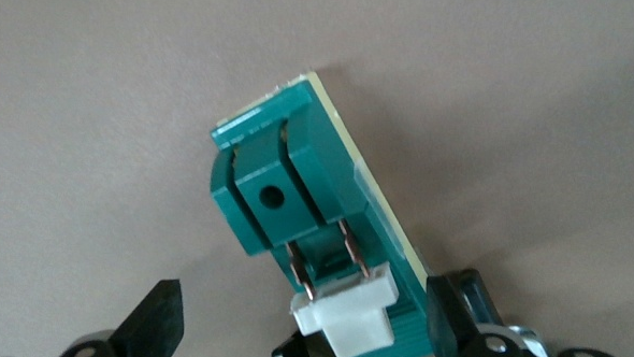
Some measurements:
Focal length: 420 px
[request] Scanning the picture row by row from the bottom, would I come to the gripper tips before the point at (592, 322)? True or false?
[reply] false
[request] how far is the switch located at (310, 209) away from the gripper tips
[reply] 4.5 cm
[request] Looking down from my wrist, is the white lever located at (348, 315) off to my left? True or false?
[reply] false
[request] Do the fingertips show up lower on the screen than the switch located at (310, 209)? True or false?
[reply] true
